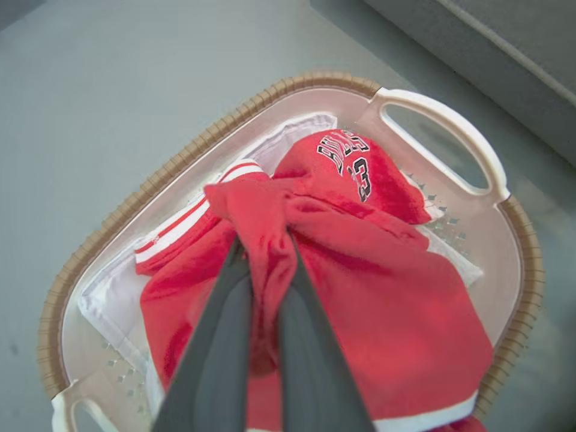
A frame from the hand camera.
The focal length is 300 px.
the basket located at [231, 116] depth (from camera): 207 mm.
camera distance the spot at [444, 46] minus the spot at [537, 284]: 188 mm.
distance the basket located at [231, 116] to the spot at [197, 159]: 40 mm.
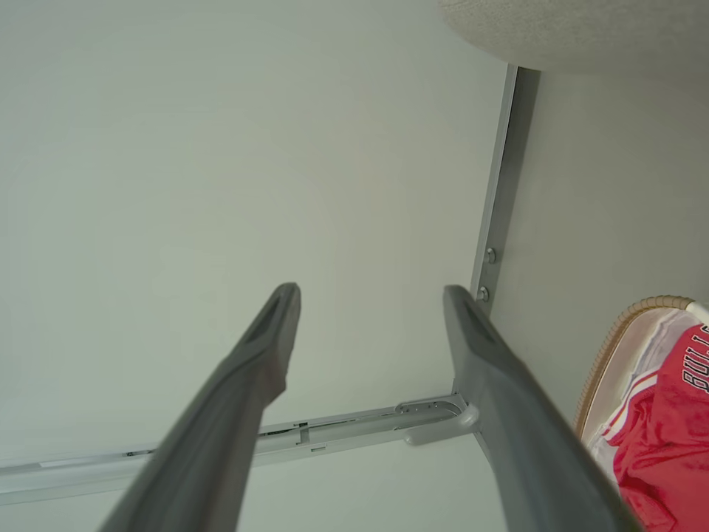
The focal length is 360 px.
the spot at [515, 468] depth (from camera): 64 mm.
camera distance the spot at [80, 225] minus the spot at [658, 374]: 259 mm.
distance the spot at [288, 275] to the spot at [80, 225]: 362 mm.
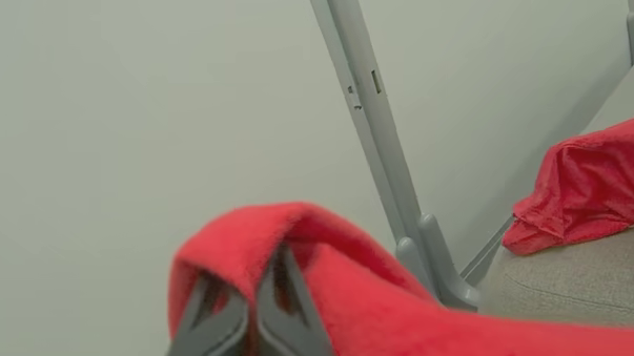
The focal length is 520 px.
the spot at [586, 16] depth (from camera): 1274 mm.
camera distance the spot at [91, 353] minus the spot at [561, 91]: -726 mm.
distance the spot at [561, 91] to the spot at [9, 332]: 1182 mm.
